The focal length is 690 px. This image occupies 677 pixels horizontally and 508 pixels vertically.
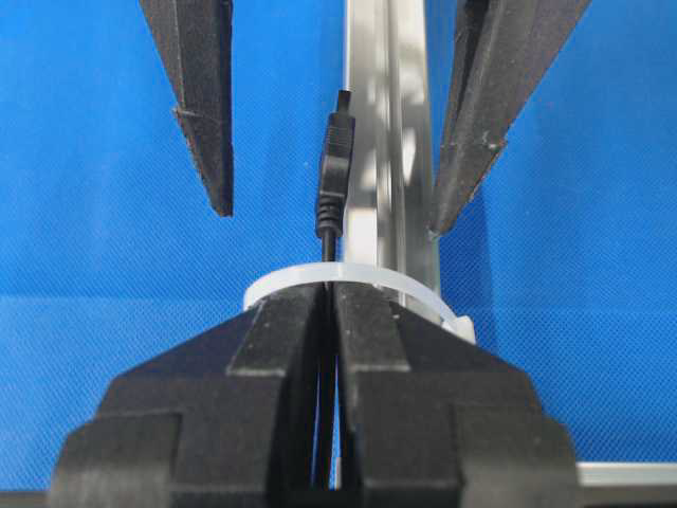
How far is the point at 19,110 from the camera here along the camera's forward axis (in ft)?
0.880

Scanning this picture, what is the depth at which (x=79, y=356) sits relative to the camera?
8.66 inches

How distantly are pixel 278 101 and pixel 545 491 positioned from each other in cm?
22.7

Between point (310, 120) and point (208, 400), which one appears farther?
point (310, 120)

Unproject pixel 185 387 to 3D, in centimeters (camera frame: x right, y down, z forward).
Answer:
(-1.7, 1.4, 8.0)

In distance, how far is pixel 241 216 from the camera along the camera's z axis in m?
0.245

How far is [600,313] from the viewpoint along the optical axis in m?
0.227

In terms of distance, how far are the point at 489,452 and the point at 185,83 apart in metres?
0.087

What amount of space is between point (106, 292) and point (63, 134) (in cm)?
7.2

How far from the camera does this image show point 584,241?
0.788ft

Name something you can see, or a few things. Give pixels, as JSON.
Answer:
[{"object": "plug", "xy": [336, 170]}]

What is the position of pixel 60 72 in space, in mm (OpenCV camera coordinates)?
(-110, -77, 277)

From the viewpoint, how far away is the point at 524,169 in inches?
10.03

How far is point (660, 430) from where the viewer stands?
209mm

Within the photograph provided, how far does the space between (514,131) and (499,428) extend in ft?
0.686

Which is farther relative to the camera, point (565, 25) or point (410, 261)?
point (410, 261)

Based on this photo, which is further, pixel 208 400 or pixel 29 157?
pixel 29 157

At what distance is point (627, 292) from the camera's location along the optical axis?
0.231 meters
